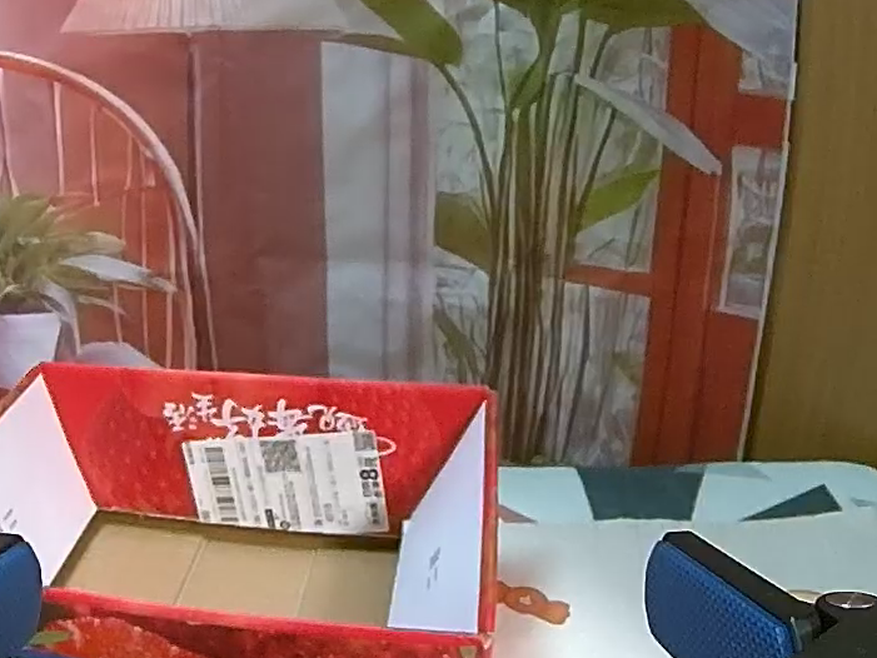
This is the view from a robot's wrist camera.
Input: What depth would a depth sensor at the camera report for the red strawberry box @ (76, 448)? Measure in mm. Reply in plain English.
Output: Approximately 630mm.
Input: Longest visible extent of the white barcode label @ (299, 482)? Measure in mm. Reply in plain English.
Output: 129mm or so.
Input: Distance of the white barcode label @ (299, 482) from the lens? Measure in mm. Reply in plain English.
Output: 608mm, roughly.
